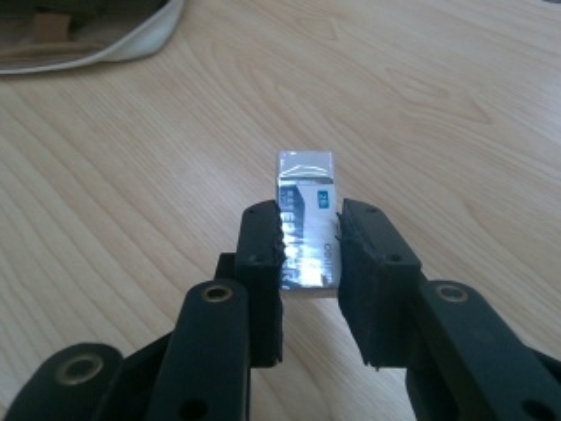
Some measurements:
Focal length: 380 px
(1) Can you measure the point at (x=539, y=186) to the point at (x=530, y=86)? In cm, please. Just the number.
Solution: 6.4
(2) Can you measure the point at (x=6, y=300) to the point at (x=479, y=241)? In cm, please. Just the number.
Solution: 20.1
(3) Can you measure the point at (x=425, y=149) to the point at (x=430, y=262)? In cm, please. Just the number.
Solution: 5.8
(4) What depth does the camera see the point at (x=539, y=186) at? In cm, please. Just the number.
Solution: 17.1
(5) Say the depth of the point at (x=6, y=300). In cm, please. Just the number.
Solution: 15.9
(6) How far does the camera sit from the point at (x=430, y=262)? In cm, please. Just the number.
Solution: 15.6
